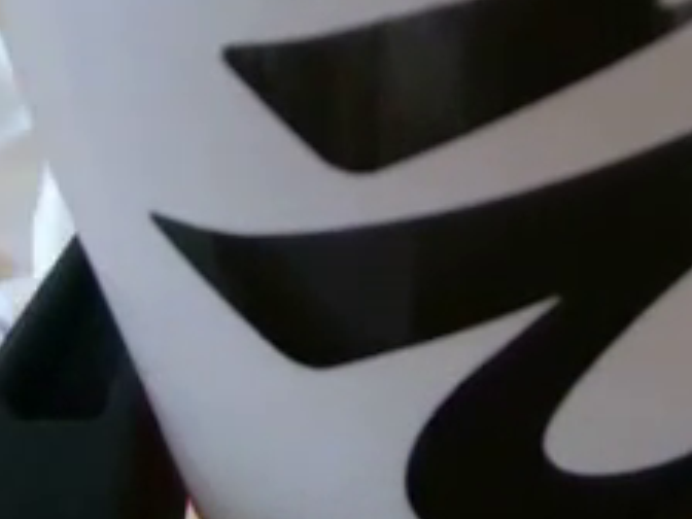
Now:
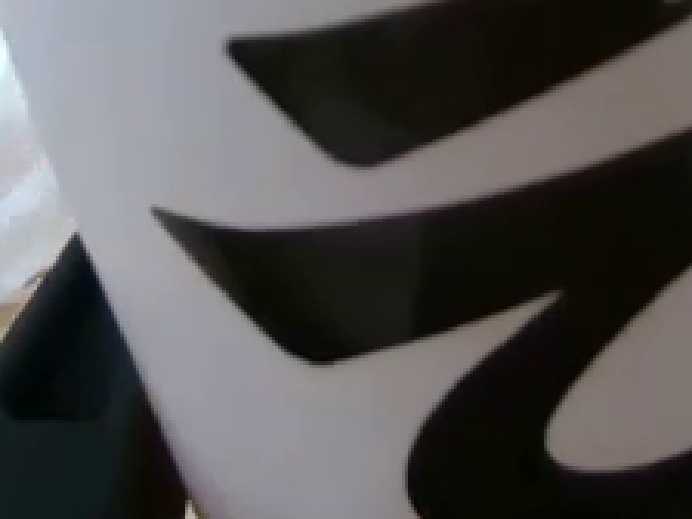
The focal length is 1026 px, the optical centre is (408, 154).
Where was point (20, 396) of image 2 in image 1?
on the gripper
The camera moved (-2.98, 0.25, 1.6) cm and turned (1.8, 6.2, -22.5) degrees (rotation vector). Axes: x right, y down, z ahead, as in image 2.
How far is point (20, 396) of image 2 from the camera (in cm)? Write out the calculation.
In image 1: it moves with the camera, so can't triangulate
Depth ≈ 8.3 cm
